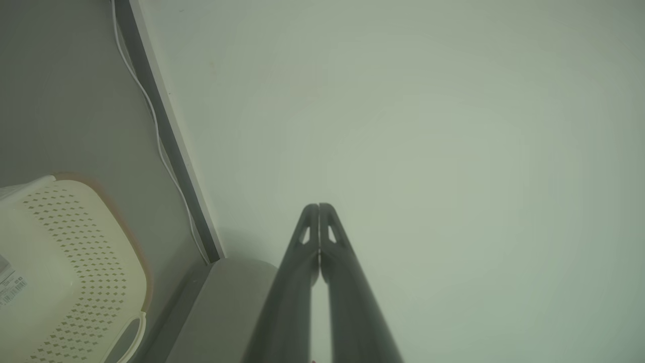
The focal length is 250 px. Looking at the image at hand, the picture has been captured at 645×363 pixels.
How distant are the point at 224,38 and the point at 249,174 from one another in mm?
382

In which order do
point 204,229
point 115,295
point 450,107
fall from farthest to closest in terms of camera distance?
point 204,229 → point 450,107 → point 115,295

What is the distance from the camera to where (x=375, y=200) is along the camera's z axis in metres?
0.82

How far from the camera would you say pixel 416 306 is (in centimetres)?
105.8

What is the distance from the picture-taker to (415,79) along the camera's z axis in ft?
2.07

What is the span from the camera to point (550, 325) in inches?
40.90

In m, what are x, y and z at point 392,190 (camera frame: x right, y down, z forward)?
(0.217, -0.001, 0.794)

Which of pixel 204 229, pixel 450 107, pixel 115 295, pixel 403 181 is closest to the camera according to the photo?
pixel 115 295

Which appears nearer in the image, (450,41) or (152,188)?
(450,41)

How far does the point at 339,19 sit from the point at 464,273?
3.136ft

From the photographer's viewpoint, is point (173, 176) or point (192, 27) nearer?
point (192, 27)

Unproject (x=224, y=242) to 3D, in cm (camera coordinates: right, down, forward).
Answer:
(-39.5, 20.3, 96.2)

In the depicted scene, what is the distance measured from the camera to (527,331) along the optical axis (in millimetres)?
1070

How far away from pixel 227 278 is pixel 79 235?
41.7 centimetres

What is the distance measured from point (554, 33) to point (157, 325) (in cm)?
128.1

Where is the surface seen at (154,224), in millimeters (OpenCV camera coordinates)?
(-493, 97, 695)

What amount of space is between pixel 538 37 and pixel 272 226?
0.92 m

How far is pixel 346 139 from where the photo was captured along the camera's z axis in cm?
72.0

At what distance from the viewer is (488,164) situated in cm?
73.0

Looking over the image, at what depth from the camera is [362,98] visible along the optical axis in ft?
2.17

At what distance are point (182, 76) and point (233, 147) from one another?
0.759 feet

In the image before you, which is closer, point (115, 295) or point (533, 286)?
point (115, 295)

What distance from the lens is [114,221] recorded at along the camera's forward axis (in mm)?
404
